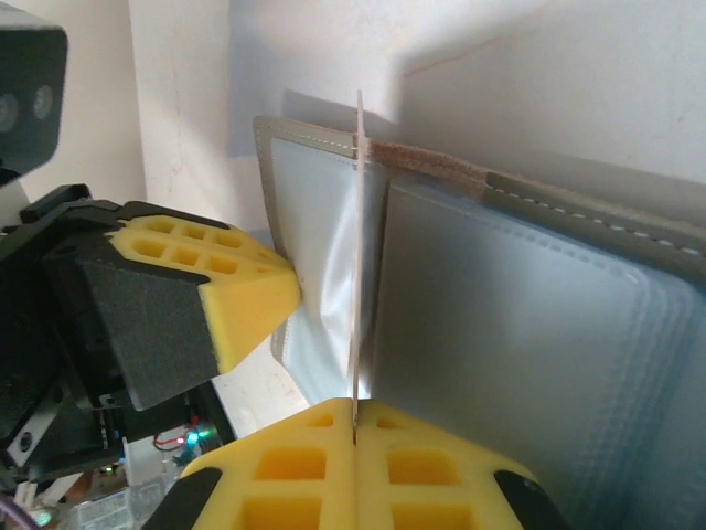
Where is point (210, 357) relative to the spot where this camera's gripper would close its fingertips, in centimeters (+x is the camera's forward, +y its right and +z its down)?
(4.9, -4.8, -0.3)

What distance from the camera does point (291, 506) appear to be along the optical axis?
58 millimetres

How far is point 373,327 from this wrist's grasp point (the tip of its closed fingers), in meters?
0.03

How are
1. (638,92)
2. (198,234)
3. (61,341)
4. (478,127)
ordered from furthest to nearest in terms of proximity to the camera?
1. (198,234)
2. (61,341)
3. (478,127)
4. (638,92)

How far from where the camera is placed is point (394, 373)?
0.11m

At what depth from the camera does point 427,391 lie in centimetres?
10.0

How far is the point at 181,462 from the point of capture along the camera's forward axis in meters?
0.40

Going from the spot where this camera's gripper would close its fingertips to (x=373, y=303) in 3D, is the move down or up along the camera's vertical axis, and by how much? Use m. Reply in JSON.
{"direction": "up", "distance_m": 0.024}

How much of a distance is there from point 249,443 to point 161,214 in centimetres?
11.7

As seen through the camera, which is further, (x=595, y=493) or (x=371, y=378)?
(x=371, y=378)

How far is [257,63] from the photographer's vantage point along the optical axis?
0.18 meters

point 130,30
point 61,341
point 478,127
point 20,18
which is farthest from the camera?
point 130,30

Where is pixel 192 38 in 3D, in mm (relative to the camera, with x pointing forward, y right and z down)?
(254, -94, -134)

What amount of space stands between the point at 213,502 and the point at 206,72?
0.24 m

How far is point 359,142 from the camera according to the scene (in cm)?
10.7

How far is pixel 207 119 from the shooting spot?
0.25 m

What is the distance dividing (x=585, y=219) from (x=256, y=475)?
64 mm

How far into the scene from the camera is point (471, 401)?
8.8 centimetres

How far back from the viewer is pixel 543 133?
0.07 meters

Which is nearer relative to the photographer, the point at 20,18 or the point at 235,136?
the point at 20,18

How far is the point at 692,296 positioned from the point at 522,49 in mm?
49

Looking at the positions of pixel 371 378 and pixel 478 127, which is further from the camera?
pixel 371 378

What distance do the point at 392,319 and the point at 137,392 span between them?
3.77 inches

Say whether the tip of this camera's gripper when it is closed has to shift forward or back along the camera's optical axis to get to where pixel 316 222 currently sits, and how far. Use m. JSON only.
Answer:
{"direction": "forward", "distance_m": 0.039}

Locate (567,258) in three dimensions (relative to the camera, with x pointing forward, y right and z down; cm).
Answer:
(6.6, 3.3, -0.1)

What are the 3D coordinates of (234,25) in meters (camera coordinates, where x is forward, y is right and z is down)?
(0.192, -0.052, -0.107)
